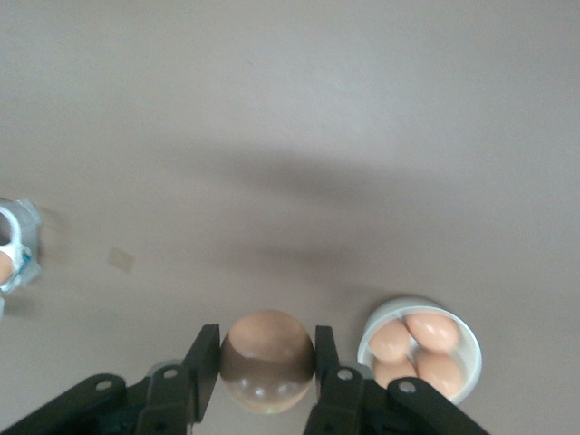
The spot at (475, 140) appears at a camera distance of 34.4 centimeters.
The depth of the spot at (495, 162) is 34.7 centimeters.
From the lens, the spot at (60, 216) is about 39.7 centimeters away.
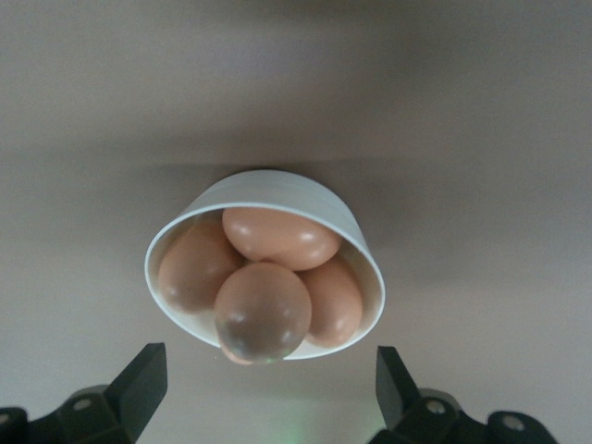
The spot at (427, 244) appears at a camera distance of 21.0 centimeters.
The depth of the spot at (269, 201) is 15.0 centimeters.
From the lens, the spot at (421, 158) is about 17.5 centimeters away.
